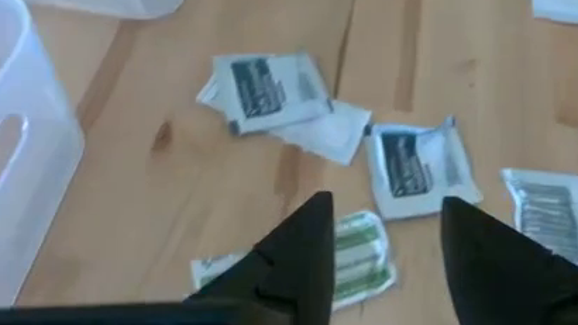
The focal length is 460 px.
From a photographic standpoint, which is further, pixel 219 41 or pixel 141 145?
pixel 219 41

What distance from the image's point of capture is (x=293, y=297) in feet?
0.21

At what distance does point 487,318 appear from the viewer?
0.257 feet

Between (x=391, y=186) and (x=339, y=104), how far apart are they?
56mm

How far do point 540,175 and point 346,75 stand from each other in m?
0.12

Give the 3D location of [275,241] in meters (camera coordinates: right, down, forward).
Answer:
(-0.002, 0.014, 0.082)

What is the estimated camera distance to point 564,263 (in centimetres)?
6.8

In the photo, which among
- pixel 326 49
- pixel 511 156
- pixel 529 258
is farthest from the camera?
pixel 326 49

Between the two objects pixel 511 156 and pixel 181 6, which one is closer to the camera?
pixel 511 156

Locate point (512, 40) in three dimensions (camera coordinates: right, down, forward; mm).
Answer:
(147, -81, 281)

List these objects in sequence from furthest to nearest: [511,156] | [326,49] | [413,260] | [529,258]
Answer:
[326,49] > [511,156] > [413,260] > [529,258]

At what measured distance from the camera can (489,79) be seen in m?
0.27

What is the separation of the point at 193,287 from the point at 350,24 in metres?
0.18

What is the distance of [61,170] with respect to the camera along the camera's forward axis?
23.6cm

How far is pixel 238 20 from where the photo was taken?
0.926ft

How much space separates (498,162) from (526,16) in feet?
0.40

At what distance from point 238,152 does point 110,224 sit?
0.222 ft

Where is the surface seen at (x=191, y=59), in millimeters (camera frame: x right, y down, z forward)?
(-55, -59, 268)

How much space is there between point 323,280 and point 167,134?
7.11 inches

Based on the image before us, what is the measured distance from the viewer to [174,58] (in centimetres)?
26.9

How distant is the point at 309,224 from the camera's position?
0.09 m

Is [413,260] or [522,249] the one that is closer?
[522,249]

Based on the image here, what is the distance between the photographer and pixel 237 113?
25.1 centimetres
